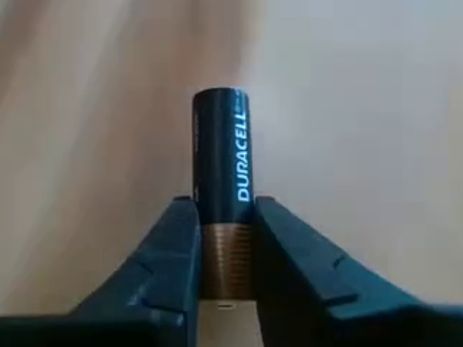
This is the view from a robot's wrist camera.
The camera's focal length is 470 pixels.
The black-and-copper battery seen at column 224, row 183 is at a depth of 100 mm.
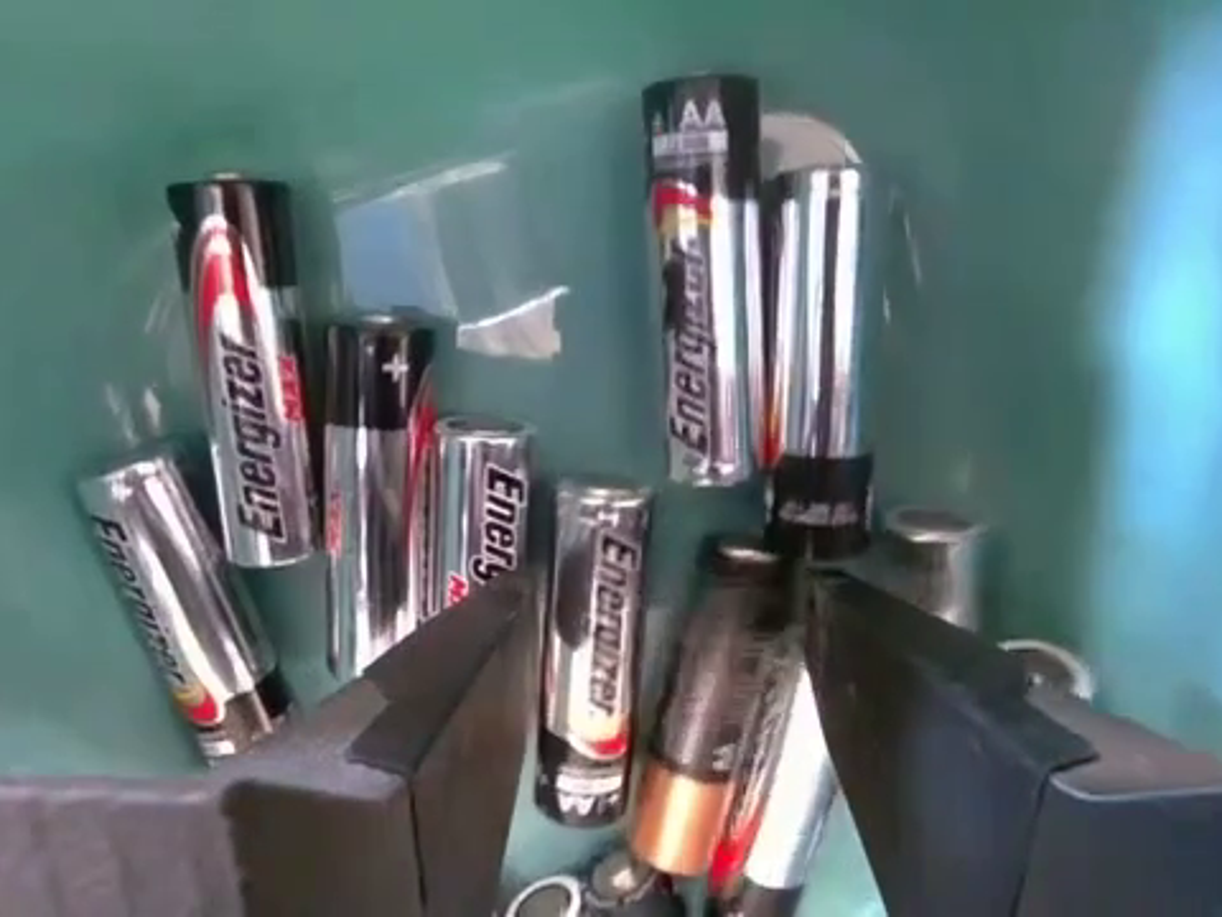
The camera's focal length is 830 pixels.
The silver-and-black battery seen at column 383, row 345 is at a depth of 98 mm.
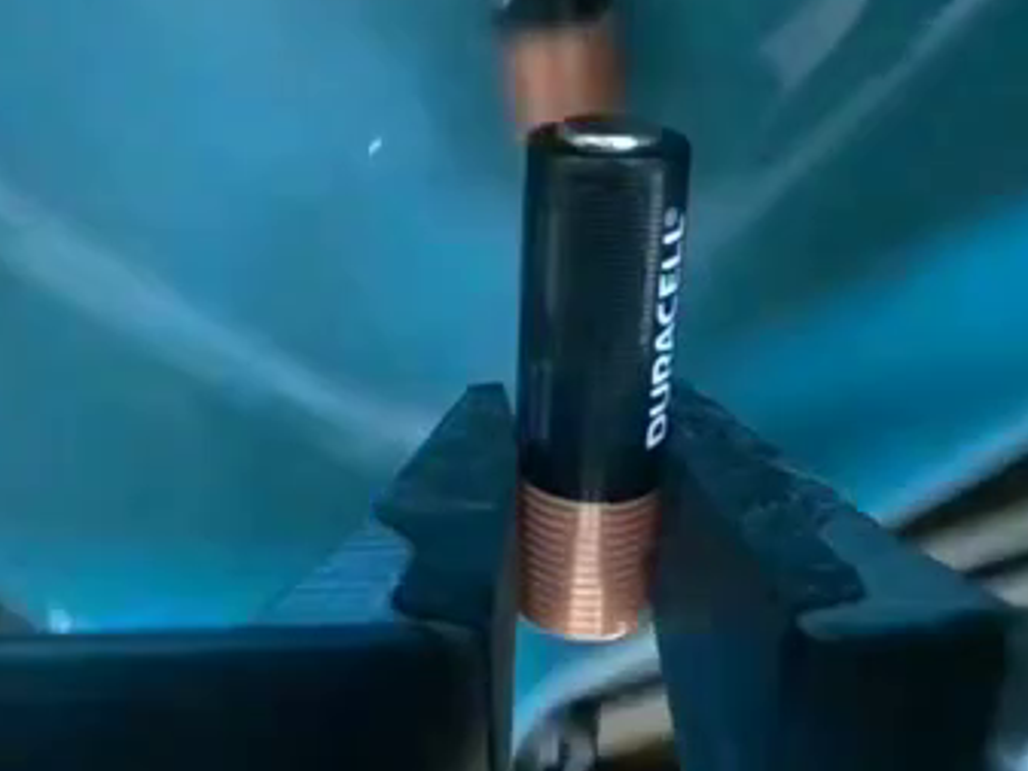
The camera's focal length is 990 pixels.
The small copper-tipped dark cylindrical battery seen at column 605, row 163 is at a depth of 81 mm.
